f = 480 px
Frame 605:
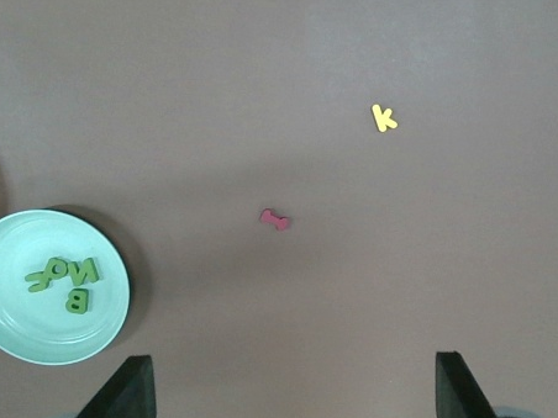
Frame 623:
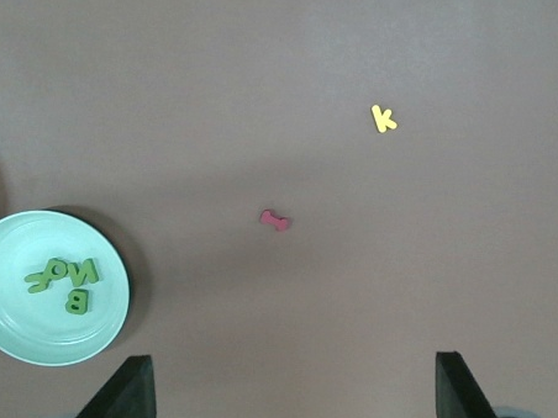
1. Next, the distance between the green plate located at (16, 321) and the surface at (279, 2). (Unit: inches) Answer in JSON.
{"result_in": 20.1}
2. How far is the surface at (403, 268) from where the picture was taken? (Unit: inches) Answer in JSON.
{"result_in": 23.5}
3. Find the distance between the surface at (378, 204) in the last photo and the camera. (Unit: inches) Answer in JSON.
{"result_in": 22.9}
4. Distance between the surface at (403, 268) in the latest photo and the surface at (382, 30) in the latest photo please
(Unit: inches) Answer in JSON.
{"result_in": 11.5}
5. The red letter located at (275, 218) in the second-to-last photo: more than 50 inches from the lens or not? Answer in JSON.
{"result": false}
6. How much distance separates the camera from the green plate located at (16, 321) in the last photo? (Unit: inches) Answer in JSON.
{"result_in": 25.2}
